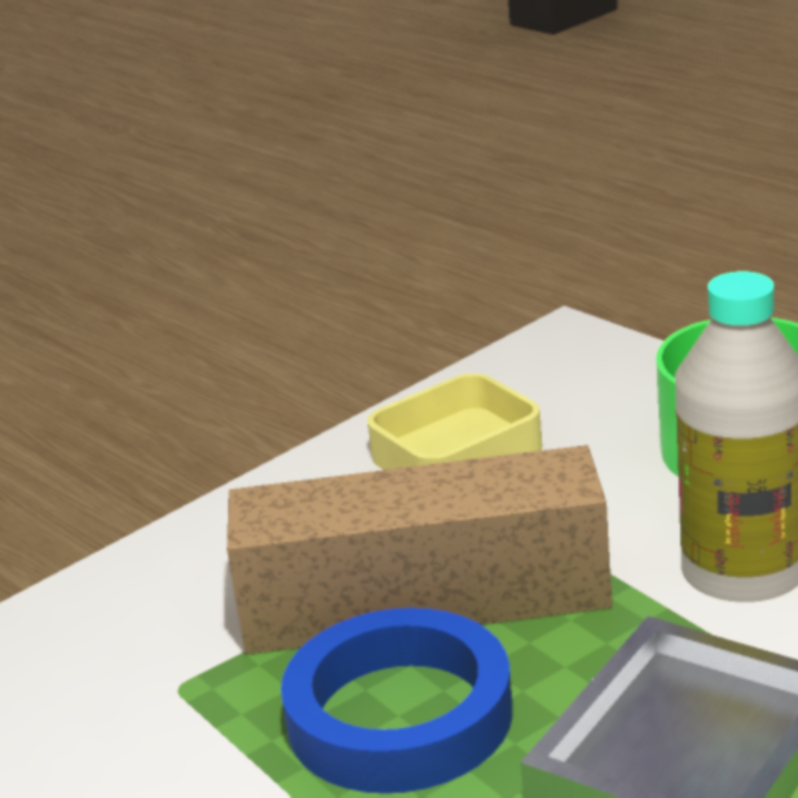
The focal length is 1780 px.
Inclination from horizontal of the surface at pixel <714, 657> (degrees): 89
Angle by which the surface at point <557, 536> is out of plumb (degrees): 0
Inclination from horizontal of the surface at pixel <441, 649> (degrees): 90
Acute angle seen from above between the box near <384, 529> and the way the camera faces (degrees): 89
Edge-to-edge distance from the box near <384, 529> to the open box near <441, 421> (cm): 7
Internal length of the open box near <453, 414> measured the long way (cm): 8
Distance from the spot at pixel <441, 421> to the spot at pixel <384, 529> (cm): 21
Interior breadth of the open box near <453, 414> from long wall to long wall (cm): 6
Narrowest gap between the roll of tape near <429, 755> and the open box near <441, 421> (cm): 14
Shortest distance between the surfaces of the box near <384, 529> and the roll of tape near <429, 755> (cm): 1
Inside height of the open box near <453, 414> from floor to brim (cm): 2
